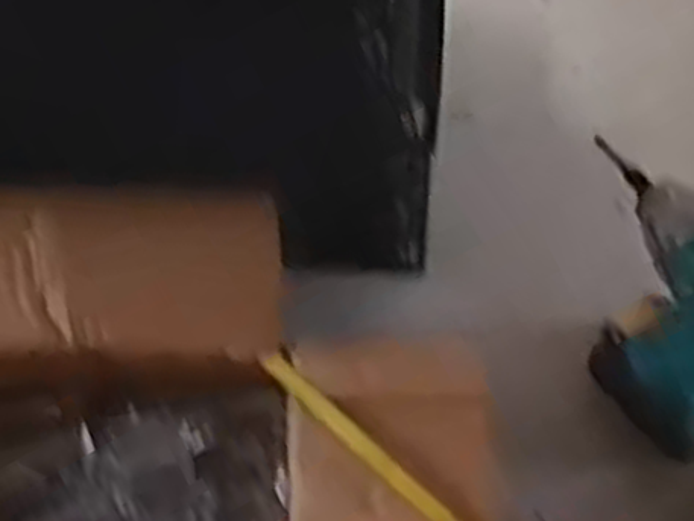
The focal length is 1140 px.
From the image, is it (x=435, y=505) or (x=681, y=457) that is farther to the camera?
(x=681, y=457)

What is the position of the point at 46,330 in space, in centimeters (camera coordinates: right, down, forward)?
(-23.2, 5.4, 87.2)

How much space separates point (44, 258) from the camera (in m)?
0.876

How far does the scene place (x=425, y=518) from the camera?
787 millimetres

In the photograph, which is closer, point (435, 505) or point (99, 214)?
point (435, 505)

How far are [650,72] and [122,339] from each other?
60.5 cm

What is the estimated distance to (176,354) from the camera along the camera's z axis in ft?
2.871

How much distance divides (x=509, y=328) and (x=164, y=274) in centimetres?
31.9

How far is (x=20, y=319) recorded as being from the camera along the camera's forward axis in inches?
34.32

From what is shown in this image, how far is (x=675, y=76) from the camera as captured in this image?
3.736 ft

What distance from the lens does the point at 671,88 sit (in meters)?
1.130

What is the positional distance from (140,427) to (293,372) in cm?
15.1

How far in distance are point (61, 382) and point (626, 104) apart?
610 millimetres

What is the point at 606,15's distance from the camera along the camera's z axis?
3.926ft

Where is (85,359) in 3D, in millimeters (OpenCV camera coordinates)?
(-203, 77, 879)

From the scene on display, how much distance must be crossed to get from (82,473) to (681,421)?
0.478 m

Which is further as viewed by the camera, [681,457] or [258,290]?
[681,457]

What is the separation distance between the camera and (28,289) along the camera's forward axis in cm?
87.3

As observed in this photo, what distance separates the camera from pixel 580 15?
1199mm

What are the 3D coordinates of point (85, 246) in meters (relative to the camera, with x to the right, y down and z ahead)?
(-0.201, -0.010, 0.875)

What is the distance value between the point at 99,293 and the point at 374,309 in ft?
0.794
